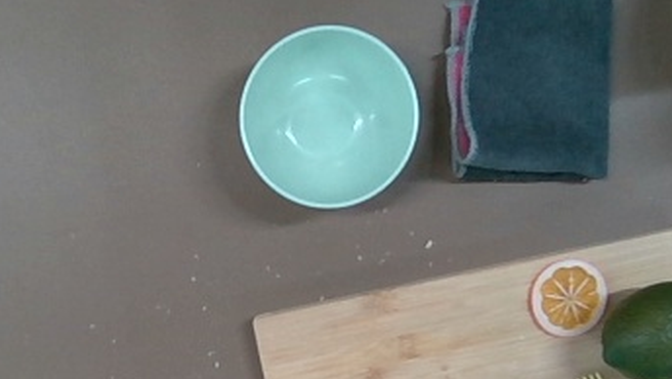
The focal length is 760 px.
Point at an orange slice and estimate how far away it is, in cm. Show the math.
Position in the image: (571, 297)
Edges: (528, 297), (608, 297)
Size in the image = 608 - 528 = 80 px
Real size ≈ 5.9 cm
Distance = focal length * real size / size in the image = 760 * 5.9 / 80 = 56.0 cm
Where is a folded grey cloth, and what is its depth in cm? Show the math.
Position in the image: (530, 77)
Edges: (445, 76), (609, 79)
Size in the image = sqrt((609 - 445)^2 + (79 - 76)^2) = 164 px
Real size ≈ 11.8 cm
Distance = focal length * real size / size in the image = 760 * 11.8 / 164 = 54.7 cm
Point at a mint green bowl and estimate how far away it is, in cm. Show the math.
Position in the image: (331, 114)
Edges: (329, 26), (329, 208)
Size in the image = 208 - 26 = 182 px
Real size ≈ 12.1 cm
Distance = focal length * real size / size in the image = 760 * 12.1 / 182 = 50.5 cm
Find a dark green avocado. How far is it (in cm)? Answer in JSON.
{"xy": [665, 329], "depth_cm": 50.4}
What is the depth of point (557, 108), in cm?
53.6
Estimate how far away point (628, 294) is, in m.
0.558
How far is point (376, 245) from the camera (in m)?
0.570
